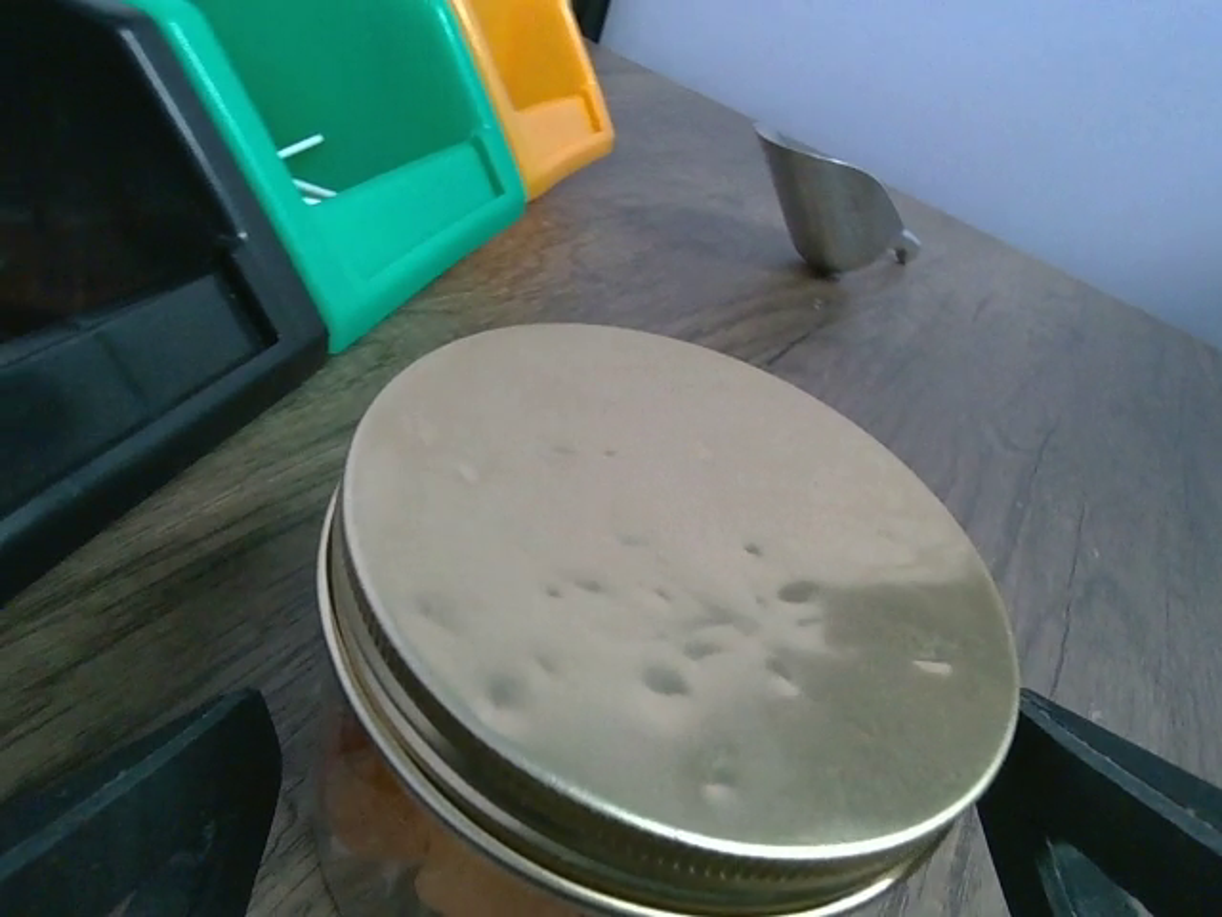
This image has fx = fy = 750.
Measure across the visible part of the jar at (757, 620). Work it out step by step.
True size ~ 7.5 cm
Edges: (323, 620), (1007, 620)
Size in pixels = 1007 - 323 = 684 px
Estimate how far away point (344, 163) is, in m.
0.260
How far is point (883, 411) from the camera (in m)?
0.282
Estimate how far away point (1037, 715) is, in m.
0.081
